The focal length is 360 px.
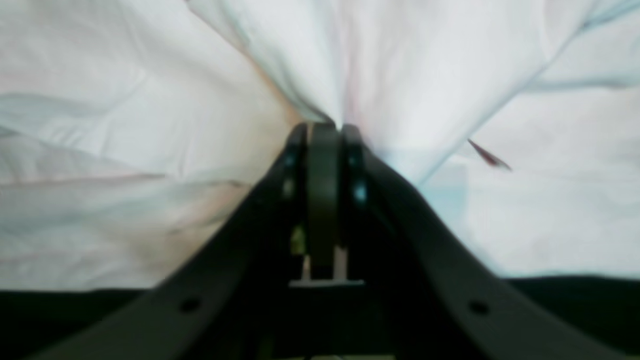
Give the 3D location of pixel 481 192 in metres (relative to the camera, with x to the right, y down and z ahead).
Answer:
(0.080, 0.006, 0.174)

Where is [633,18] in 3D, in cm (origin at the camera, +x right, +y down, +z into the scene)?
(12.6, -6.5, 13.8)

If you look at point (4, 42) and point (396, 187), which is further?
point (4, 42)

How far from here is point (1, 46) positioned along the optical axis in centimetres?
21.2

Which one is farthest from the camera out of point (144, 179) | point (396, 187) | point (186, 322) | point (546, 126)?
point (144, 179)

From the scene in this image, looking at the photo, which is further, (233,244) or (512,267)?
(512,267)

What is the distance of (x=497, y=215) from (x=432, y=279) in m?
0.133

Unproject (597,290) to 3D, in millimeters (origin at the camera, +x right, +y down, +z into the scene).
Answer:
(139, 56, 173)

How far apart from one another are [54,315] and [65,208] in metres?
0.087

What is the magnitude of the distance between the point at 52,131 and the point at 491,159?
242mm

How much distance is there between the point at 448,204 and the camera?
179 millimetres

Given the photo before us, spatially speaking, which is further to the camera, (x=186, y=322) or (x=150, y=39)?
(x=150, y=39)

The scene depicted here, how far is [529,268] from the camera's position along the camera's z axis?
0.178 m

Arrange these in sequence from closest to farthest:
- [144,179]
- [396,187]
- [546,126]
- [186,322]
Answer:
1. [186,322]
2. [396,187]
3. [546,126]
4. [144,179]

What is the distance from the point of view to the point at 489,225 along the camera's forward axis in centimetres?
17.8

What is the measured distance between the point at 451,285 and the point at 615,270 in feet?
0.525

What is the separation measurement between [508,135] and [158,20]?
0.178 m

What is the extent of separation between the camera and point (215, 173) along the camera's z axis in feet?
0.627

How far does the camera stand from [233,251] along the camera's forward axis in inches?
2.78

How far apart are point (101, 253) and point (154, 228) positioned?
46 mm

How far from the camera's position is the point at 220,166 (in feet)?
0.620

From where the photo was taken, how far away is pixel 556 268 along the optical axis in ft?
0.571

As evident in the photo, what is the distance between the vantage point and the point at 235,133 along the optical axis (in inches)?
7.33
